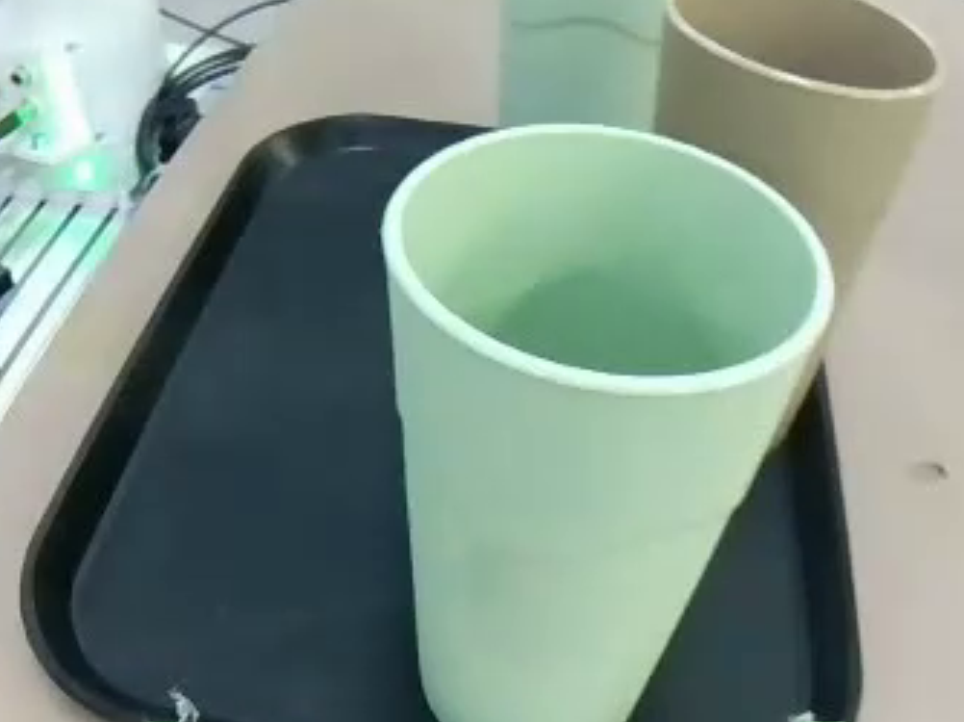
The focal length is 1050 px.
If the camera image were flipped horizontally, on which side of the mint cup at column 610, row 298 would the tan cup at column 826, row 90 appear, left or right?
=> left
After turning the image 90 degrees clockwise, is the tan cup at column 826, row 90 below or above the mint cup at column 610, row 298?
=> below
